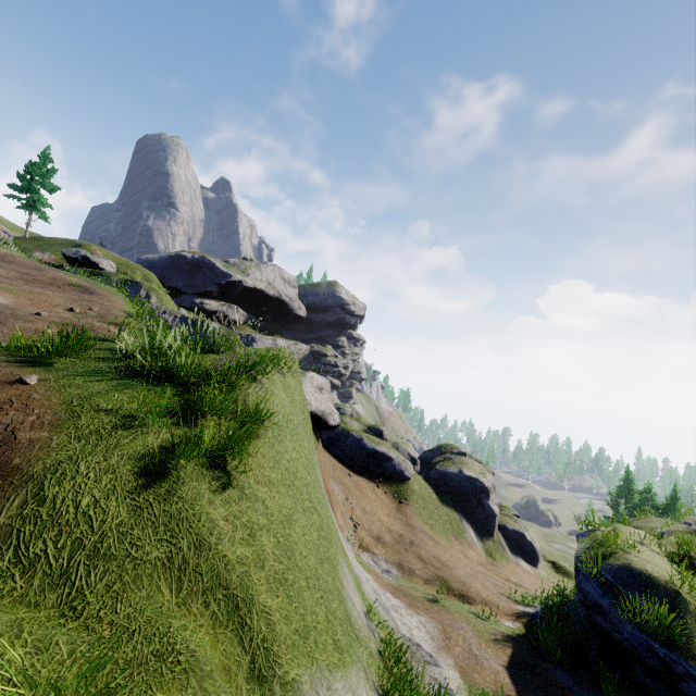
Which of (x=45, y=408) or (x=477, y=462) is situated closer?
(x=45, y=408)

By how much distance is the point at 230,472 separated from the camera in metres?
5.45

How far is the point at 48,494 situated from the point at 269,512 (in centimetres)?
300

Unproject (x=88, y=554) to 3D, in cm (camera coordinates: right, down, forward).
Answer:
(-267, 212, 359)

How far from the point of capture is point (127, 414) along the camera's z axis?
5.03m

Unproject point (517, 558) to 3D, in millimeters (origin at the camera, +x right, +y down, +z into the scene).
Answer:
(12536, 15599, 25797)

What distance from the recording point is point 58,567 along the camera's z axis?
338 centimetres

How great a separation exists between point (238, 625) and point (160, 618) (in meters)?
1.03

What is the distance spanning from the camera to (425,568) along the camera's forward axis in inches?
623

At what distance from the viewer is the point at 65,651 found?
288 cm

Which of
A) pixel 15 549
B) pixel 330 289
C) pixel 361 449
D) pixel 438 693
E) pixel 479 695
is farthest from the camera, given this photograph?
pixel 330 289

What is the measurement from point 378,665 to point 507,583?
49.1 ft

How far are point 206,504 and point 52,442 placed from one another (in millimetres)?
1961

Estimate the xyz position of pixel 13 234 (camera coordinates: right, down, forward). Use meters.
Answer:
(-54.38, -18.48, 56.59)

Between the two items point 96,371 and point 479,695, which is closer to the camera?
point 96,371

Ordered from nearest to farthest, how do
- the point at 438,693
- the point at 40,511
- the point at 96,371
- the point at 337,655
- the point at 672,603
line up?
the point at 40,511, the point at 337,655, the point at 96,371, the point at 438,693, the point at 672,603

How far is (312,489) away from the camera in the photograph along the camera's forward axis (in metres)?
8.59

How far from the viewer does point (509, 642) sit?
10008 mm

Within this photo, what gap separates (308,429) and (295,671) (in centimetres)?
838

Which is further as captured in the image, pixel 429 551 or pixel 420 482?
pixel 420 482

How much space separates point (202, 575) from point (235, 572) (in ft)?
1.37

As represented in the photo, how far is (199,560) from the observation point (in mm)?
4254

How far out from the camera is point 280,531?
5.70 meters
